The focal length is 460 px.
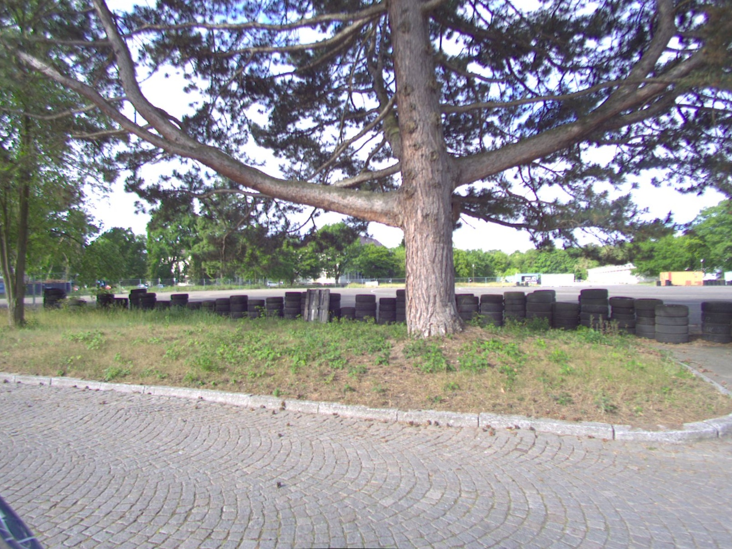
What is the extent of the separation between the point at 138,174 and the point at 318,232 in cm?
528

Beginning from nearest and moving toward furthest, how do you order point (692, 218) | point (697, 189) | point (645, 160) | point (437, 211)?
point (437, 211) < point (692, 218) < point (697, 189) < point (645, 160)

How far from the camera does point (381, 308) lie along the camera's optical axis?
14.4 meters

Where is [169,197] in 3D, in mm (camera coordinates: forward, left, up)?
(13869, 6084, 2289)

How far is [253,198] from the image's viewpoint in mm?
11626

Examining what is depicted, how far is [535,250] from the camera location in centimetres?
1307

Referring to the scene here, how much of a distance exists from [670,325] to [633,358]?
435 centimetres

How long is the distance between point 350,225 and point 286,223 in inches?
79.2

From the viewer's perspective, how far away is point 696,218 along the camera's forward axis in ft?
26.9

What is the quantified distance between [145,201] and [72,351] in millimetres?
7002

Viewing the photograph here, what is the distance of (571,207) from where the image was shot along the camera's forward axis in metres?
8.68

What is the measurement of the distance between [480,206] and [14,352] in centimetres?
978

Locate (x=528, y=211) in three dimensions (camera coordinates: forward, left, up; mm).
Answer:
(9683, -3398, 1290)

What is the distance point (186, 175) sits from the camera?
12.2 metres

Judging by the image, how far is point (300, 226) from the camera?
530 inches

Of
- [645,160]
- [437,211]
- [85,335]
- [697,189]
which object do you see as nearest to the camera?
[437,211]

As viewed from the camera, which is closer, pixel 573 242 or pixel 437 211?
pixel 437 211

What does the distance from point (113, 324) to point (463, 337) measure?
35.8 feet

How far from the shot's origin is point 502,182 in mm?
12694

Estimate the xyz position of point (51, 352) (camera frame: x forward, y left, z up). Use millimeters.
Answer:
(8485, 5975, -1432)

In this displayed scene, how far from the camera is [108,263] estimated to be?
17124 millimetres

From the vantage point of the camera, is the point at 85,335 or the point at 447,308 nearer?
the point at 447,308

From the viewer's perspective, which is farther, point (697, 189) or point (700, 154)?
point (697, 189)
